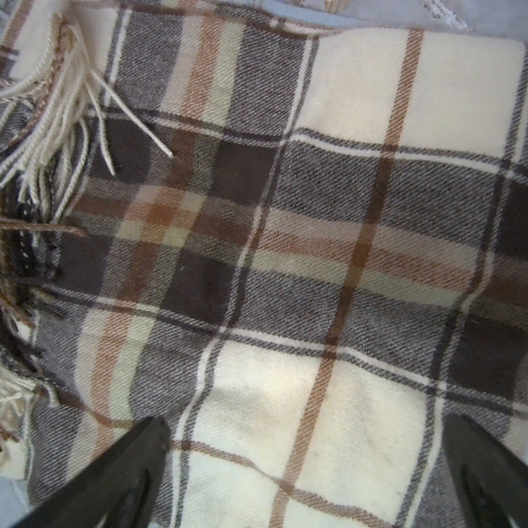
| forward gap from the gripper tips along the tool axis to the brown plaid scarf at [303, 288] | 0.104 m |
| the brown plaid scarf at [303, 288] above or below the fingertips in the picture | above |
